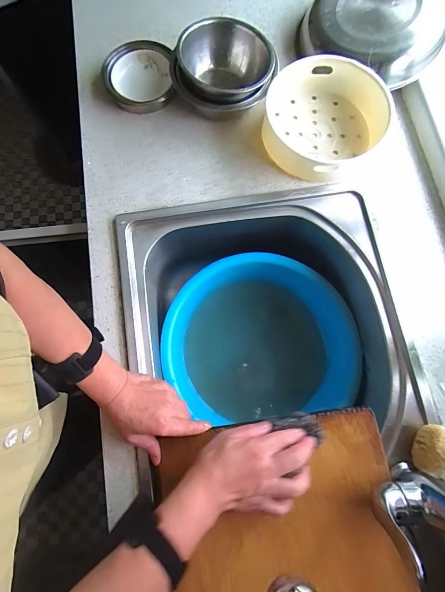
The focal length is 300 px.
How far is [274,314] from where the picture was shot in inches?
23.87

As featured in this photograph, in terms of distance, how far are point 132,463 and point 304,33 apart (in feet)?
2.566

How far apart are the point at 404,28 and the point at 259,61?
25.3 centimetres

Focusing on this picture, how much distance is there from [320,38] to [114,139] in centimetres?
41.8

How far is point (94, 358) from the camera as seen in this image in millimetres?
362

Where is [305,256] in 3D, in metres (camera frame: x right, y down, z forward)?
(0.145, -0.075, 0.559)

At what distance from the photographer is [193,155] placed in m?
0.509

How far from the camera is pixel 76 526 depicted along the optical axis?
1.610ft

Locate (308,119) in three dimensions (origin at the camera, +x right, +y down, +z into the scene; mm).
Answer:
(149, -315, 538)

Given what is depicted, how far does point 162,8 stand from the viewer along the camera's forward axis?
0.705 meters

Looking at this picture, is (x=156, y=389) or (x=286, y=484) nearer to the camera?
(x=286, y=484)

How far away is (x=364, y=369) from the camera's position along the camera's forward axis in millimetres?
526

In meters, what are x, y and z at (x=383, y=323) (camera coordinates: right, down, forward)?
(0.247, 0.041, 0.501)

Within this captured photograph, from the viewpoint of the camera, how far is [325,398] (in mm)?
546

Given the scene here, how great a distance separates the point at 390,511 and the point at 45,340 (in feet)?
1.399

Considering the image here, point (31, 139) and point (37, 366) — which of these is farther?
point (31, 139)

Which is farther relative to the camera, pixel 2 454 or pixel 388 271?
pixel 388 271

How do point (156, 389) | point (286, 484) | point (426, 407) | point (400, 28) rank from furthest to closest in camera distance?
point (400, 28) → point (426, 407) → point (156, 389) → point (286, 484)

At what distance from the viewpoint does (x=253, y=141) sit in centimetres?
52.0

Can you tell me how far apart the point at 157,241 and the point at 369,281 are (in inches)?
13.61

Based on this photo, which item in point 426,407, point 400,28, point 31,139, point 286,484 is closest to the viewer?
point 286,484

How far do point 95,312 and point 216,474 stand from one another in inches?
10.92

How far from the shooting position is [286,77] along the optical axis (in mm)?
508
